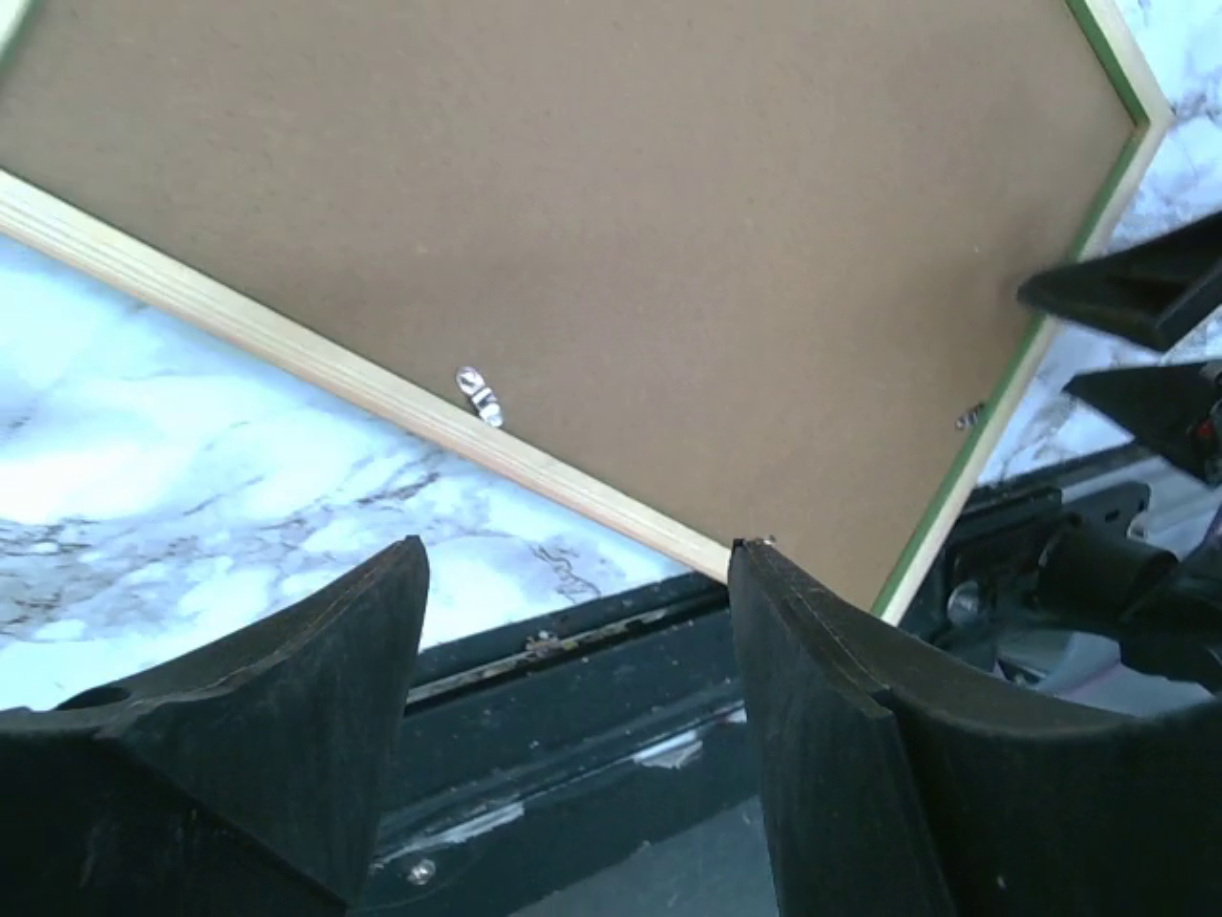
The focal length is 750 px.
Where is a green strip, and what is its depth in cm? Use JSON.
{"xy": [1135, 142], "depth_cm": 39.8}
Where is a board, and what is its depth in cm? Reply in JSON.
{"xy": [722, 237], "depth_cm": 30.8}
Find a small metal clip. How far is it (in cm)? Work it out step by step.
Pixel: (472, 386)
Opposite edges: (462, 370), (500, 425)
Size in the image = √((500 - 462)² + (425 - 370)²) = 67 px
Real size ≈ 2.5 cm
Distance from the camera = focal length · real size / size in the image = 750 · 2.5 / 67 = 28.0 cm
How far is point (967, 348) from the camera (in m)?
0.386
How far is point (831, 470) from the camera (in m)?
0.365
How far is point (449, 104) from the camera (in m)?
0.248
